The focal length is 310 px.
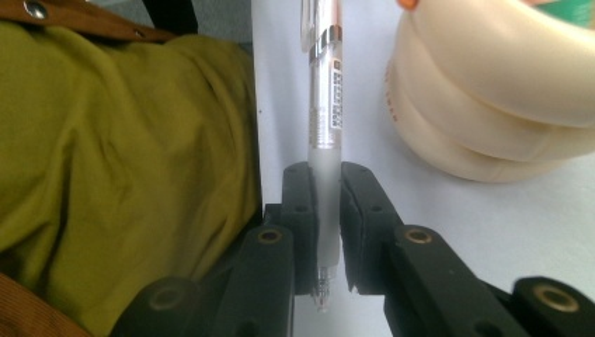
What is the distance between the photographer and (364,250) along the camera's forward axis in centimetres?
7.1

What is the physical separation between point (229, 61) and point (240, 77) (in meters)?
0.031

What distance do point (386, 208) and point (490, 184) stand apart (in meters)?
0.126

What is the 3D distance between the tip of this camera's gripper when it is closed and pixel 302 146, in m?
0.075

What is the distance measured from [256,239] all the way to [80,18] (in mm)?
329

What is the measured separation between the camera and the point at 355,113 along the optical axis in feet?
0.617

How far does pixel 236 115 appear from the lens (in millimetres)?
281

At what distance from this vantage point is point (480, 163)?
0.141 metres

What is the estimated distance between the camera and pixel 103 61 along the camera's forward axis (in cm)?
24.5

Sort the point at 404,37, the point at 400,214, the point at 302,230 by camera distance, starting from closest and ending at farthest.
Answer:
the point at 302,230, the point at 404,37, the point at 400,214

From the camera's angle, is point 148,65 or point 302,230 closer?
point 302,230

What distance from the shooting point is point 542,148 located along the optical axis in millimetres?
114

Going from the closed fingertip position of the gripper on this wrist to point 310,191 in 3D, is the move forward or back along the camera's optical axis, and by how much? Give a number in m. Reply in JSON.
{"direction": "back", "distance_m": 0.030}

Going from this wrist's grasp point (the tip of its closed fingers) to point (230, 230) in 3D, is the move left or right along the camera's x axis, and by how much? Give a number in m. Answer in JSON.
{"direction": "left", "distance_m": 0.062}

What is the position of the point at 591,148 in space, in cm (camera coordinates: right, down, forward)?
(11.2, -0.8, 11.5)

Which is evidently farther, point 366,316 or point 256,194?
point 256,194

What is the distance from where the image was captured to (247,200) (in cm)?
26.0

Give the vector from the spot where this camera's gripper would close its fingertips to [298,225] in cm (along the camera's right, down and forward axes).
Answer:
(-0.9, 0.7, -4.0)

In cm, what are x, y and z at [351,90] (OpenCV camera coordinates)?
(3.4, -4.9, 19.3)

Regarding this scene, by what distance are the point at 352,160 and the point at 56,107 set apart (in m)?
0.230

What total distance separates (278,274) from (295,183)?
0.106 feet

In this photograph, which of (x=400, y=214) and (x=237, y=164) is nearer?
(x=400, y=214)

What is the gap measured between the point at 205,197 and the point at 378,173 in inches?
5.82

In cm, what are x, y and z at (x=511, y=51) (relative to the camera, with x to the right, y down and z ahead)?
(6.1, -3.3, 8.5)

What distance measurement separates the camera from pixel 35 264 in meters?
0.223

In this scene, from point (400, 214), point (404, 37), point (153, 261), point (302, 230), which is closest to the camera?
point (302, 230)

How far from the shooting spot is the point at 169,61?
0.309 meters
